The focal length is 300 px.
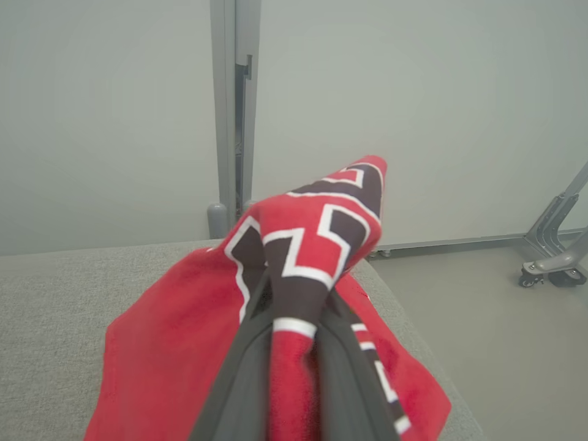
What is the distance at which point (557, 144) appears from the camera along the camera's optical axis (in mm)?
703

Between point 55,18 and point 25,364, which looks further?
point 55,18

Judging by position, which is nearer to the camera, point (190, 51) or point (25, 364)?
point (25, 364)

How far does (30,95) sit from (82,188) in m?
0.157

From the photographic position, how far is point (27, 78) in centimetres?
42.0

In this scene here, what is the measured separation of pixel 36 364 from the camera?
0.624 ft

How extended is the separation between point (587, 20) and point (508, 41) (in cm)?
16.3

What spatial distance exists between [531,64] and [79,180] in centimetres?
84.0

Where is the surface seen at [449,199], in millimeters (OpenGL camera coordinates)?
(376, 48, -740)

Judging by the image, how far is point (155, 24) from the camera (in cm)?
42.2

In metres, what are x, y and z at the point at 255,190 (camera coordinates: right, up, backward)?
(-0.077, 0.058, -0.608)

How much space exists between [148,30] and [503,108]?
0.644 metres

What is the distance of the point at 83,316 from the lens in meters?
0.227

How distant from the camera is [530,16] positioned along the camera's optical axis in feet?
1.715

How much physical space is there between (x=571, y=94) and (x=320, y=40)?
1.812 ft

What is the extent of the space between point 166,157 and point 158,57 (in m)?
0.154

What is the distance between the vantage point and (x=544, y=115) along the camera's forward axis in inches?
25.48

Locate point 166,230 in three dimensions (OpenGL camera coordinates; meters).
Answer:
(-0.261, -0.022, -0.618)

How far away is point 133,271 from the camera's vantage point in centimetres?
27.9

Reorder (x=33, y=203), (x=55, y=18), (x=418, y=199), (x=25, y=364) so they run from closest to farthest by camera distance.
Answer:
1. (x=25, y=364)
2. (x=55, y=18)
3. (x=33, y=203)
4. (x=418, y=199)

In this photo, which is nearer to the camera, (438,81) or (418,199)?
(438,81)

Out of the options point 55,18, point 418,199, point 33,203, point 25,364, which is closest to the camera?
point 25,364

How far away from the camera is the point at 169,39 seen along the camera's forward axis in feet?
1.431
